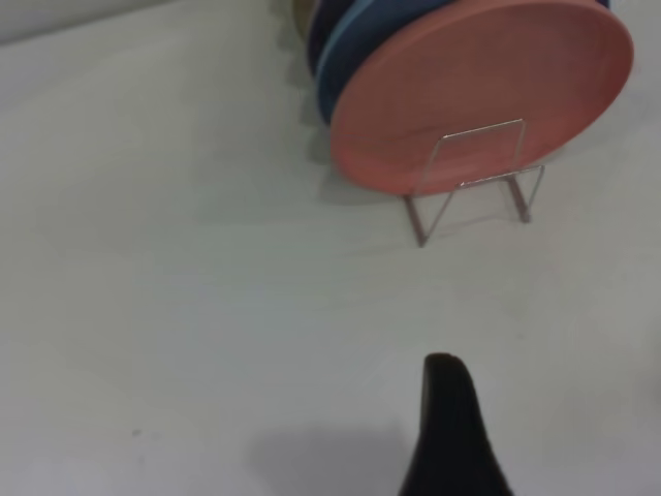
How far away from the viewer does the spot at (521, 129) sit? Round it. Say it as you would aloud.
Forty-seven centimetres
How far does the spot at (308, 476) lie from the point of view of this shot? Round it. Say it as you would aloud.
Forty-six centimetres
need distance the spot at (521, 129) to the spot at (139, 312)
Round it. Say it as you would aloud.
Thirty-two centimetres
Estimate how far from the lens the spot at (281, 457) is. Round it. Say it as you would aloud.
Forty-six centimetres
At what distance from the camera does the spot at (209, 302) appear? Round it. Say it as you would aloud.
Forty-nine centimetres
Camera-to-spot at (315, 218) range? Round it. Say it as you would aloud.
Fifty-one centimetres
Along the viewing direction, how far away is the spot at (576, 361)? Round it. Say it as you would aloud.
Forty-seven centimetres
